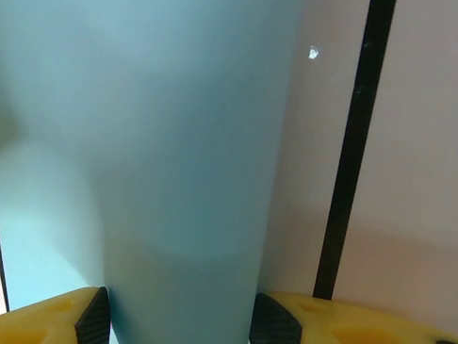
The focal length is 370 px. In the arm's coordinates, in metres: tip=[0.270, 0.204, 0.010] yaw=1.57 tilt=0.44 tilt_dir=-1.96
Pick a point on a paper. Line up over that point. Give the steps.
Paper: at (162, 125)
Where the gripper would land: (187, 304)
Offset right in the picture ≈ -0.003 m
Offset up in the picture ≈ 0.046 m
Picture right, in the arm's axes = (cos(yaw), sin(yaw)) = (cos(1.57), sin(1.57)) = (0.001, 1.000)
Picture up, in the arm's axes = (-sin(yaw), cos(yaw)) = (-1.000, 0.001)
Move = offset right * picture right + offset up * picture up = -0.003 * (0.001, 1.000) + 0.046 * (-1.000, 0.001) = (-0.046, -0.003) m
New position = tip + move = (0.270, 0.204) + (-0.046, -0.003) = (0.224, 0.201) m
Length of the move = sqrt((-0.046)^2 + (-0.003)^2) = 0.046 m
Lined up to begin with (within 0.02 m)? 0.046 >= 0.02, so no
